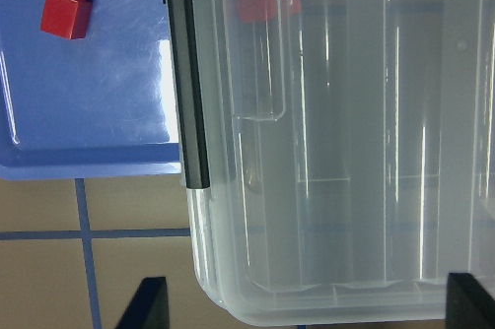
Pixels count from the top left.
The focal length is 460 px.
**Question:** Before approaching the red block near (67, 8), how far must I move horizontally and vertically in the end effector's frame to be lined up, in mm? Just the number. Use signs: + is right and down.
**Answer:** (-195, -129)

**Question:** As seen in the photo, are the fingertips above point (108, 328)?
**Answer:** yes

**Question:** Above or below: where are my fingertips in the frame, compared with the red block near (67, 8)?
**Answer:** below

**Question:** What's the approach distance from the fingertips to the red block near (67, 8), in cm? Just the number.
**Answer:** 26.4

